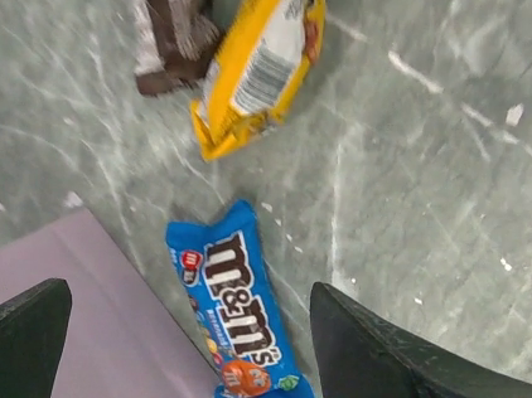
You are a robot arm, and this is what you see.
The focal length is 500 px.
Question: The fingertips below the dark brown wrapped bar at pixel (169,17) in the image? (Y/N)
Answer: Y.

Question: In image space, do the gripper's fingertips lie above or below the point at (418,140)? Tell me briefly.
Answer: The gripper's fingertips appear below the point at (418,140) in the shot.

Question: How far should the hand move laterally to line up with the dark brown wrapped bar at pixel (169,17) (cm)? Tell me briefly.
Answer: Probably 2.2 centimeters to the left.

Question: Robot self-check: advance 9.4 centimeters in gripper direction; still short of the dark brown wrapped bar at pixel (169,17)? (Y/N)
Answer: Y

